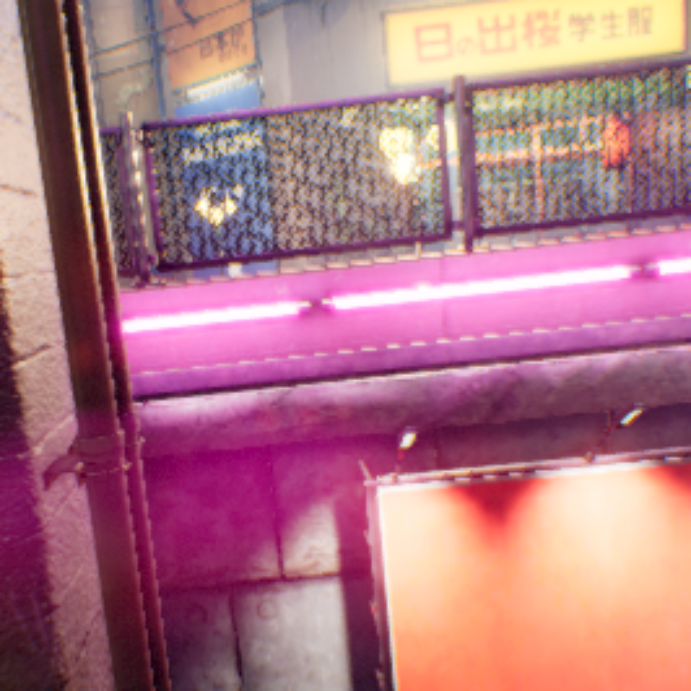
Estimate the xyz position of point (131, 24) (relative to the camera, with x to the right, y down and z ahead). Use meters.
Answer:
(-5.73, -8.37, 21.69)

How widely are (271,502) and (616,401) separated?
2500 mm

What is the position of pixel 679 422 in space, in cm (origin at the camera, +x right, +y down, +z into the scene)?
(231, 57, 627)

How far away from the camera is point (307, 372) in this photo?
19.0 ft

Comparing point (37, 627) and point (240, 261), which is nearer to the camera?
point (37, 627)

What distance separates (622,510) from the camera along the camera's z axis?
5618 mm

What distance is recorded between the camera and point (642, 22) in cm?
1706

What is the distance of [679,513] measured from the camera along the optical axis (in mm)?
5661

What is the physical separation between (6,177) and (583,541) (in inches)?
164

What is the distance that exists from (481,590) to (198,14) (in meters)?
14.9

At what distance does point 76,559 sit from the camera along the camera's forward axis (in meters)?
4.29

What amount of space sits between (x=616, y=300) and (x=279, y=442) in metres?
2.72

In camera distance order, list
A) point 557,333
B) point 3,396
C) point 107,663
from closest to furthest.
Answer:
point 3,396, point 107,663, point 557,333

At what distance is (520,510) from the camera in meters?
5.54

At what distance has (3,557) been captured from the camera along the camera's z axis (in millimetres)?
3591

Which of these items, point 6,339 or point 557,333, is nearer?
point 6,339

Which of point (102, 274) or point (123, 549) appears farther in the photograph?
point (102, 274)

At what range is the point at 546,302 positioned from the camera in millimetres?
6434

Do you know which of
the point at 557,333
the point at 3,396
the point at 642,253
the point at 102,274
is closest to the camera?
the point at 3,396

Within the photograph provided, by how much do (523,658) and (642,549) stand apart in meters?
1.06

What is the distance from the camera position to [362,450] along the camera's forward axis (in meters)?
6.03

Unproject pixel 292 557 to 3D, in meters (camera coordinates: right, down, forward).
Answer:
(-0.42, 1.58, 6.07)

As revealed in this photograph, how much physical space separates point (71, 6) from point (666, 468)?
14.7ft
